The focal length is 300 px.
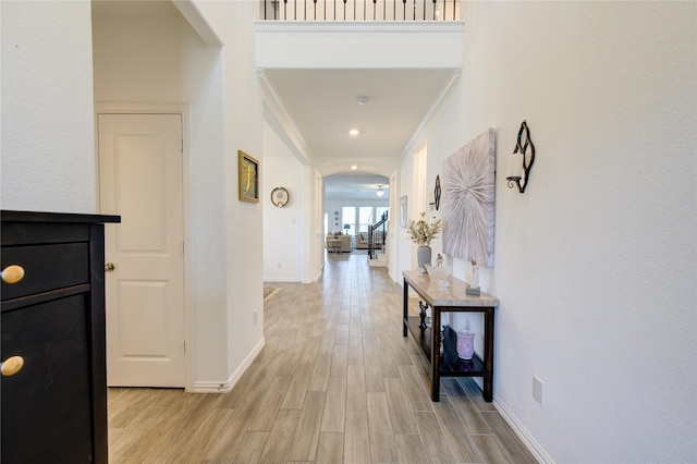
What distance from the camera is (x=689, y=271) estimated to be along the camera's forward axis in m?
0.89

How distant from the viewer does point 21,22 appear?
0.83m

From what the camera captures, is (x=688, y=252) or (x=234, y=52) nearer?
(x=688, y=252)

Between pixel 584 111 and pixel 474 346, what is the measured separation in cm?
182

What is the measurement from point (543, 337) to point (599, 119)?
105 cm

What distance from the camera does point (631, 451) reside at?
3.54ft

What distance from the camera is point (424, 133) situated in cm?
419

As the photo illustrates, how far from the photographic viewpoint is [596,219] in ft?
4.01

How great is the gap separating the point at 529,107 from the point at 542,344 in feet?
4.19

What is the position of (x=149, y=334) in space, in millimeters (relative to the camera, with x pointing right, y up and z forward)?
(-1471, -762, 2250)

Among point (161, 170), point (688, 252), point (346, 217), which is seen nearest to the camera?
point (688, 252)

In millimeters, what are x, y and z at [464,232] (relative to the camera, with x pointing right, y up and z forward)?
(955, -4, 2502)

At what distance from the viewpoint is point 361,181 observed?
10.8m

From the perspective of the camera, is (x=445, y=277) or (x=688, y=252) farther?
(x=445, y=277)

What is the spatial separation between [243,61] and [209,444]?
8.88 feet

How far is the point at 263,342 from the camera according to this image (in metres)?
3.03

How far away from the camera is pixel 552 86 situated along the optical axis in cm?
148

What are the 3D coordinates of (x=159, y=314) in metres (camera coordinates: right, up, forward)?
(-1.40, -0.61, 2.24)

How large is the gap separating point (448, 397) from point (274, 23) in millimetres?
3424

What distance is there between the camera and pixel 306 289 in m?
5.68

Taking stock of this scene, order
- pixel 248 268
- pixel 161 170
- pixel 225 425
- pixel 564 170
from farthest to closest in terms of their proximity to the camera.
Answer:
pixel 248 268 > pixel 161 170 > pixel 225 425 > pixel 564 170

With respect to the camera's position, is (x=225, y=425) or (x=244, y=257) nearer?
(x=225, y=425)

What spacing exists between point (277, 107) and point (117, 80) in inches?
60.4
